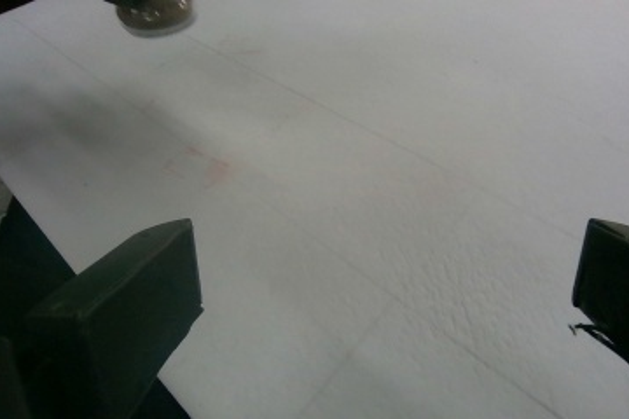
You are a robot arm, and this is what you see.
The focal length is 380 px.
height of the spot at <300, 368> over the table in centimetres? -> 0.0cm
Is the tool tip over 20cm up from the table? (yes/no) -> no
